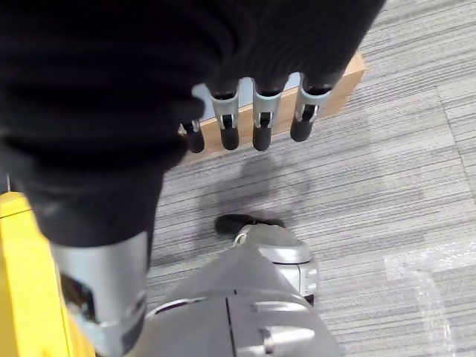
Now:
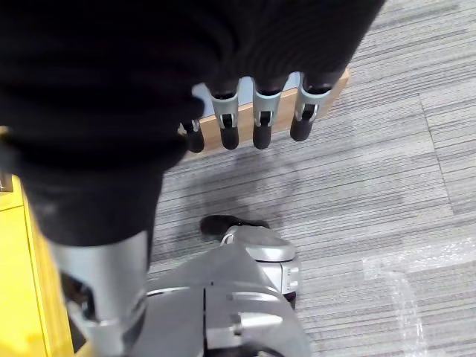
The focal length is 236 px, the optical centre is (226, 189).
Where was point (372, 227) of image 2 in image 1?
[392, 225]
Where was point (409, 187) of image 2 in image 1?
[430, 182]
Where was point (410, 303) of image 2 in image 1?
[436, 303]
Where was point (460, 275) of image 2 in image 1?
out of view
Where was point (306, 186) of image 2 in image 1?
[322, 183]
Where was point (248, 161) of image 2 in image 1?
[261, 159]
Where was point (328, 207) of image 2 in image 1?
[345, 204]
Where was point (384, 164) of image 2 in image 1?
[403, 159]
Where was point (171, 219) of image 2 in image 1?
[186, 218]
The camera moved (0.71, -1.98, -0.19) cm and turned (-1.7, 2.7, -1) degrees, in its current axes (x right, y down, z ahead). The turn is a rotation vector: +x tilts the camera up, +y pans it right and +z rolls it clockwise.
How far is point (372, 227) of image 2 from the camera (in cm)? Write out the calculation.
Match in image 1: (392, 225)
Lens distortion: small
Corrected for the turn = (392, 225) rotated by (1.7, -2.7, 1) degrees = (375, 220)
Parallax in y = 220 - 227 = -7 px, too small to triangulate
Depth ~ 57.7 cm
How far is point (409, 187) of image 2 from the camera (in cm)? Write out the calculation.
Match in image 1: (430, 182)
Lens distortion: small
Corrected for the turn = (430, 182) rotated by (1.7, -2.7, 1) degrees = (412, 179)
Parallax in y = 179 - 187 = -8 px, too small to triangulate
Depth ~ 56.5 cm
